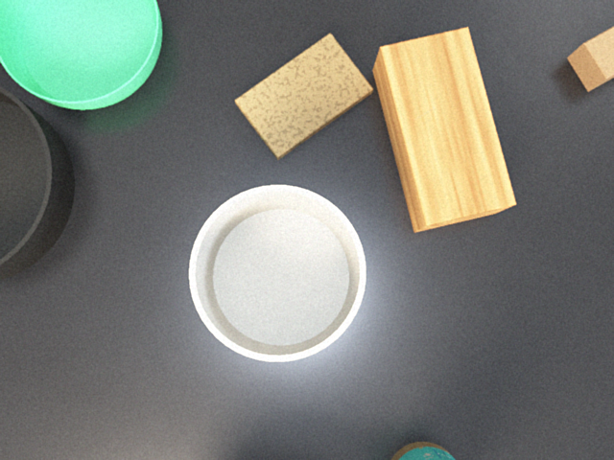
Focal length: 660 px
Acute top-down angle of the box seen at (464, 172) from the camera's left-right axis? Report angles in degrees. 77
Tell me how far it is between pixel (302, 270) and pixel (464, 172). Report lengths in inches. 5
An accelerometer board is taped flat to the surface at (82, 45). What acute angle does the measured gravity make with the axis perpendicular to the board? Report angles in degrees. 0
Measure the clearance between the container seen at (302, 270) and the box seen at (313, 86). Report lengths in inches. 1
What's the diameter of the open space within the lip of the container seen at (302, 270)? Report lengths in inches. 4
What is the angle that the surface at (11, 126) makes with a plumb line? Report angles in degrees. 90
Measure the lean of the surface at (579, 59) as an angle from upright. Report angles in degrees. 0
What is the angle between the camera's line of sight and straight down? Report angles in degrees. 6
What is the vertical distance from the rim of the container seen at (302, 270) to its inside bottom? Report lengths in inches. 3
